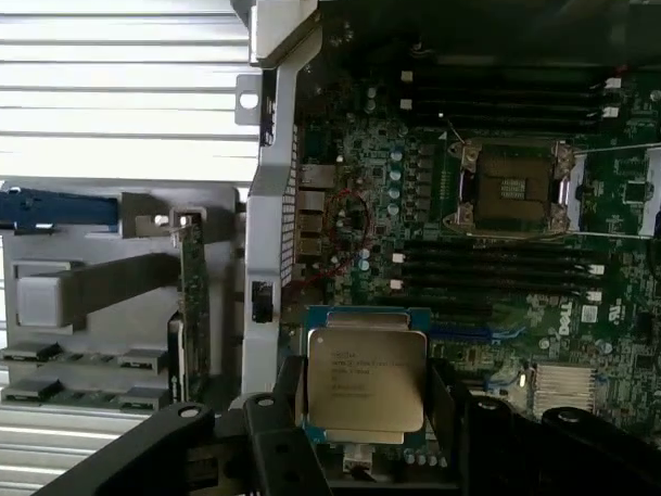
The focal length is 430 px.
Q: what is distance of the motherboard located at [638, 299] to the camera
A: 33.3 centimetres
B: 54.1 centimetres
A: A
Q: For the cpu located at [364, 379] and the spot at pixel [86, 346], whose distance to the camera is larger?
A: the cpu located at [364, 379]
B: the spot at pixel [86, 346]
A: B
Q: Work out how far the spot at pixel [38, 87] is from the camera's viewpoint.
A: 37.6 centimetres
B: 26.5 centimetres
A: A
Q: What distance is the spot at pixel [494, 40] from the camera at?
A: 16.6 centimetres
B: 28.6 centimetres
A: B
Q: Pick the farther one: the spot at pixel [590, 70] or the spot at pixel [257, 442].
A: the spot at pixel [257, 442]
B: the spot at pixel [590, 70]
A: B
